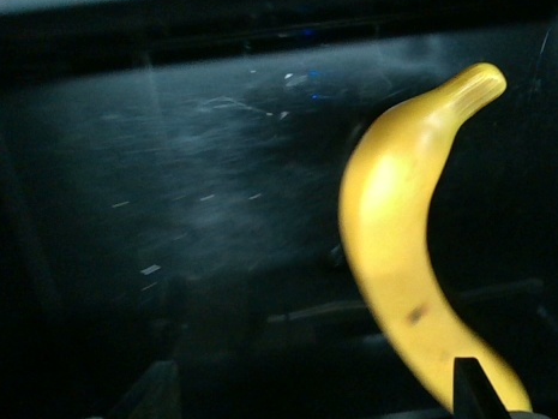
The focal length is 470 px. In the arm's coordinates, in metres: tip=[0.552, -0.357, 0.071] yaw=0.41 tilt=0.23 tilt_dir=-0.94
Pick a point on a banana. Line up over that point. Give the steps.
Banana: at (396, 163)
Where the gripper would land: (320, 266)
Gap right in the picture ≈ 0.034 m
Gap up in the picture ≈ 0.061 m
Picture right, in the arm's axes = (cos(yaw), sin(yaw)) = (cos(0.41), sin(0.41)) = (0.917, 0.399)
Picture up, in the arm's axes = (-sin(yaw), cos(yaw)) = (-0.399, 0.917)
Move = gap right × picture right + gap up × picture up = 0.034 × (0.917, 0.399) + 0.061 × (-0.399, 0.917) = (0.007, 0.070) m
Goal = tip + move = (0.552, -0.357) + (0.007, 0.070) = (0.559, -0.287) m
Distance to move = √(0.007² + 0.070²) = 0.070 m
Lined up before the move (within 0.02 m)? 0.070 ≥ 0.02, so no
